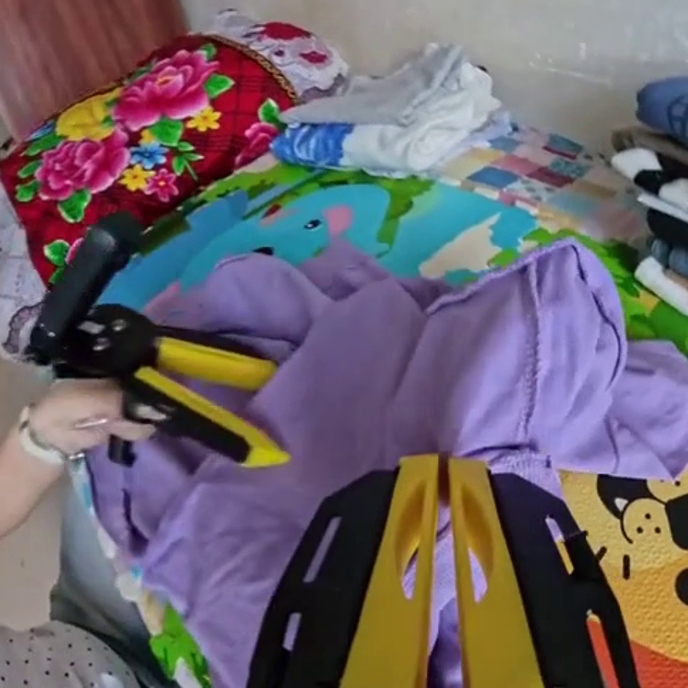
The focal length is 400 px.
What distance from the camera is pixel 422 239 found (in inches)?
23.92

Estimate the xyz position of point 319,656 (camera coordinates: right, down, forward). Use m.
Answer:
(-0.007, 0.052, 0.055)

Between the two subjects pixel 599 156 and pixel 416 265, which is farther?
pixel 599 156

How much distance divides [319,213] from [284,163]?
0.312 meters

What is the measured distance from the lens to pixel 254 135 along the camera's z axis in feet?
3.210

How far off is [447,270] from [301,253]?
24.2 centimetres

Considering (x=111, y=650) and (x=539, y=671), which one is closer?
(x=539, y=671)

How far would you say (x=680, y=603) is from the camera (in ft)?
0.630

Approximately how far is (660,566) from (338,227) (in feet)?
2.141

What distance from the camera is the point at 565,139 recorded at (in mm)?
766

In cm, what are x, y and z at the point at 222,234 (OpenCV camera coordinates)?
(-24.1, -21.8, 78.9)

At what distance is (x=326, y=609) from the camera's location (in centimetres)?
6.4

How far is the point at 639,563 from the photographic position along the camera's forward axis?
0.229 meters

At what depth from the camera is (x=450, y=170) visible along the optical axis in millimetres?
754

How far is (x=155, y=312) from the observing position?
675mm

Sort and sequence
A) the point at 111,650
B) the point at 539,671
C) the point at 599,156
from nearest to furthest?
the point at 539,671 → the point at 111,650 → the point at 599,156

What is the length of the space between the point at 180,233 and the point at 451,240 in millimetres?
573

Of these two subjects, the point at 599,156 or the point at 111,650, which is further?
the point at 599,156

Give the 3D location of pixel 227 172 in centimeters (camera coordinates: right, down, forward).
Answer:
(-29.8, -43.3, 98.3)

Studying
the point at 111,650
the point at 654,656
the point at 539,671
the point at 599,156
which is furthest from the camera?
the point at 599,156

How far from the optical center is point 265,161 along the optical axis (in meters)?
0.992

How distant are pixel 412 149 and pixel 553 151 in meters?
0.348

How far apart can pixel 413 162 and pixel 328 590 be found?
726 millimetres
